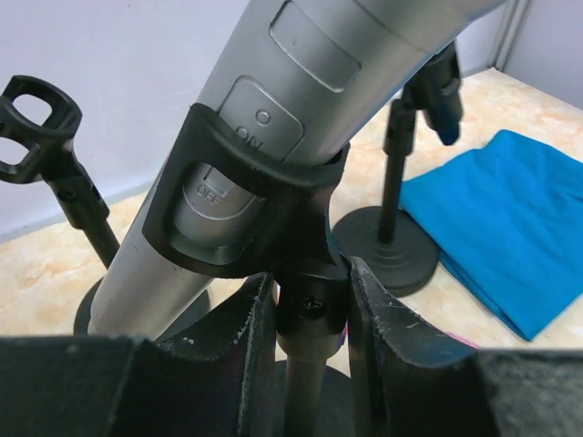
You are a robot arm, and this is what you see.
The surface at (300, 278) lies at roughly 0.114m from the camera.
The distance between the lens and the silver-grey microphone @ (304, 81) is 0.073m.
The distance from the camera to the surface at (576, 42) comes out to 0.631m.
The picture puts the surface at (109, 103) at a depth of 0.434m.
